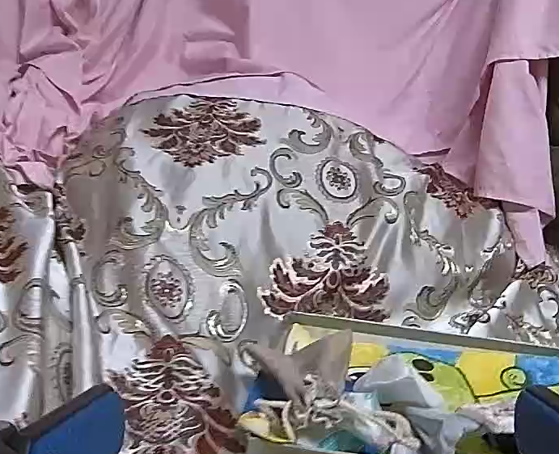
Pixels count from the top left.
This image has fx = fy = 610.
How much distance separates the camera from the bedspread seen at <184, 239> (m)? 0.698 m.
am i right that the surface at <340, 348> is further from camera than the surface at <226, 289> No.
Looking at this photo, would you say the surface at <395, 38> is nearer to the camera than the surface at <201, 205>? No.
